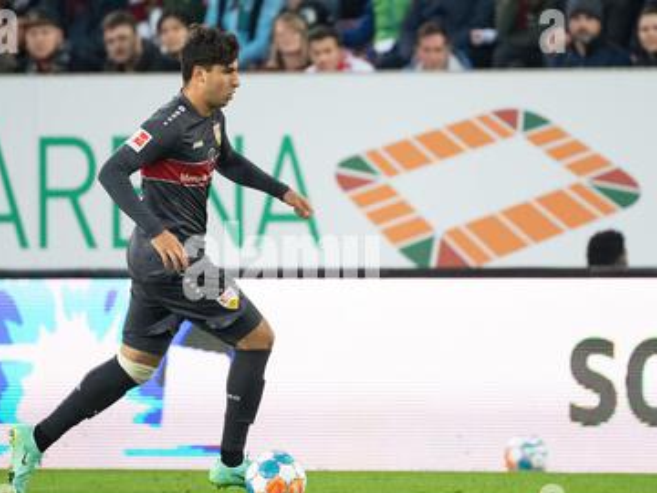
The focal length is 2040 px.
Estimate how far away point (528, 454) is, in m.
11.180
